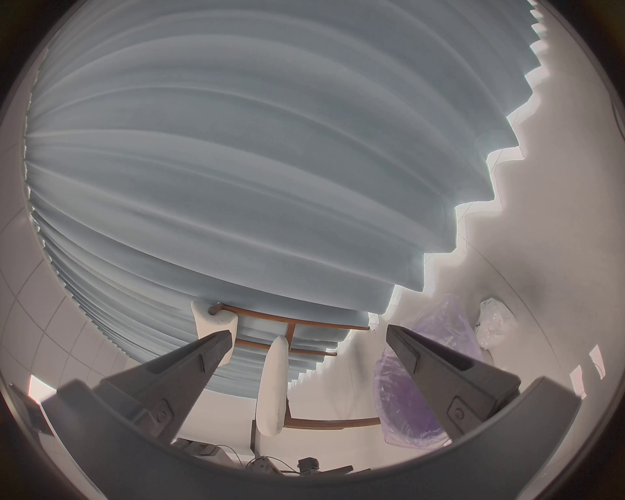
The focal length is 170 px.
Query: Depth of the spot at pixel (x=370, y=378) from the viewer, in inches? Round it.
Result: approx. 24 inches
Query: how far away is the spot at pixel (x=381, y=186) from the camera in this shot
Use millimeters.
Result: approx. 352 millimeters
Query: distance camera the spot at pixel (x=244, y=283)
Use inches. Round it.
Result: approx. 20 inches
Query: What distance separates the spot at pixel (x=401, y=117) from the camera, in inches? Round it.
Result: approx. 10 inches
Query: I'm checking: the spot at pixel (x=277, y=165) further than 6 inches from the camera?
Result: yes
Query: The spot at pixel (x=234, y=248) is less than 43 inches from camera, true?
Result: yes
